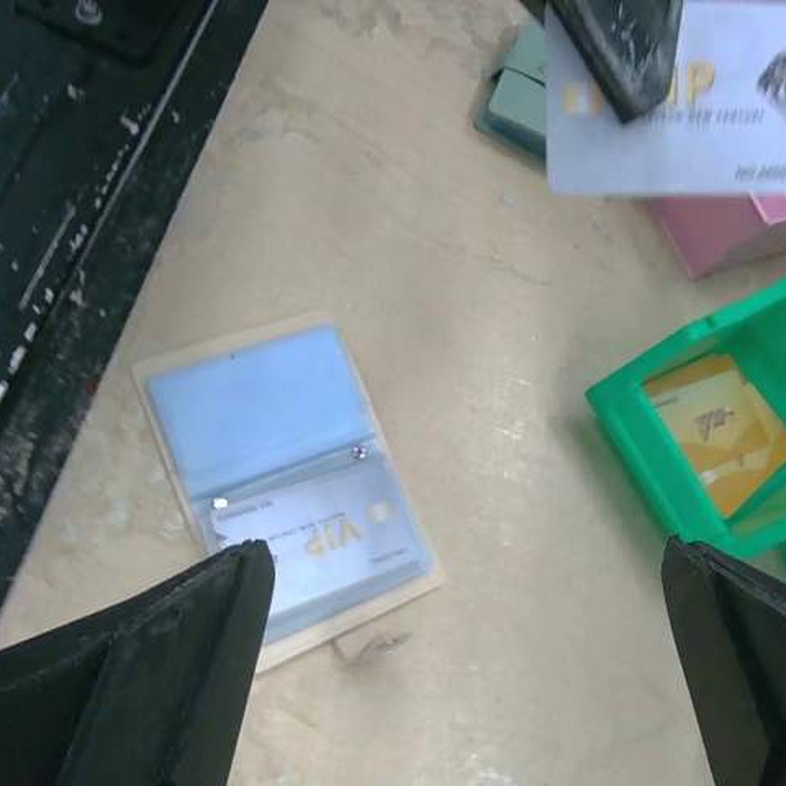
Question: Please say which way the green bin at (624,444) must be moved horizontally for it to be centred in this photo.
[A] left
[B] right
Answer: [A]

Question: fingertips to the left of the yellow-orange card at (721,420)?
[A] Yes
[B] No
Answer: [A]

